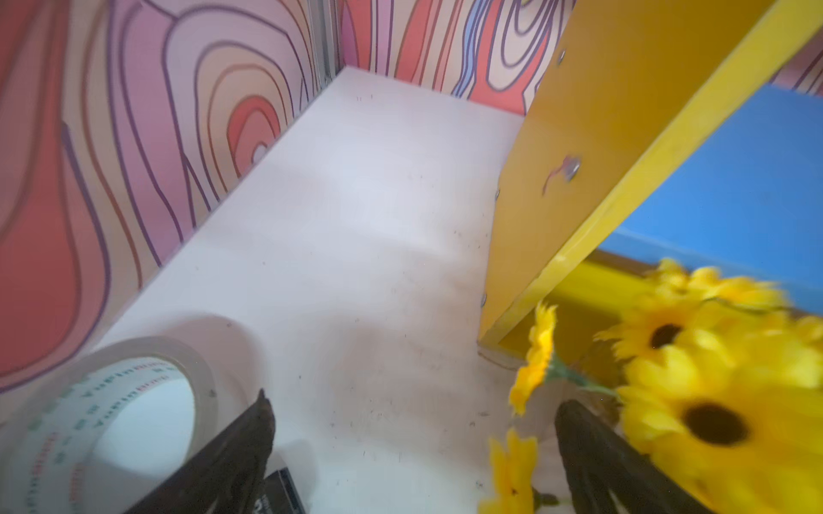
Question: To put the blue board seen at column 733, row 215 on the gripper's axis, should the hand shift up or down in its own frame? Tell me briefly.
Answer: It's up.

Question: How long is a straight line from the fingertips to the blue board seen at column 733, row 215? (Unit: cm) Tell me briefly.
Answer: The gap is 15.9 cm.

